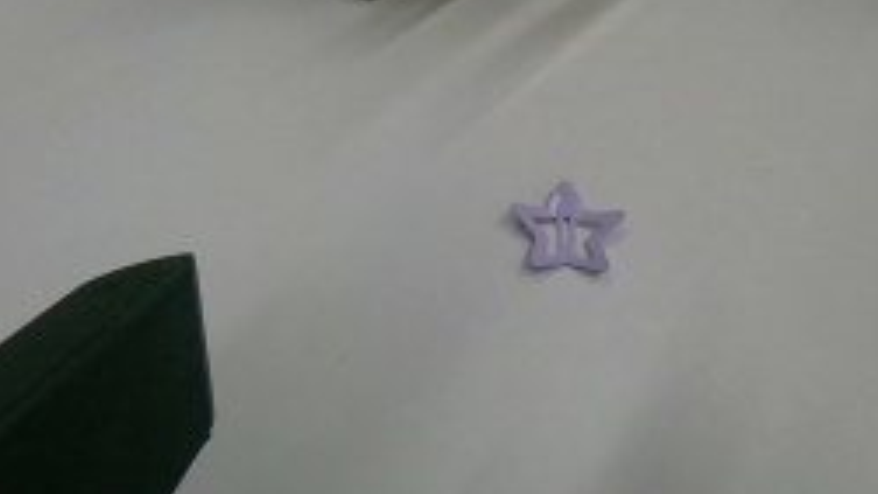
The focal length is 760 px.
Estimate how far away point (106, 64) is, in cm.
22.0
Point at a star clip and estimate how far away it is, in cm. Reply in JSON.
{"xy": [568, 236], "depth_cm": 19.4}
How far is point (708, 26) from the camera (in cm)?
26.4
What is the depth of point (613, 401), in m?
0.166
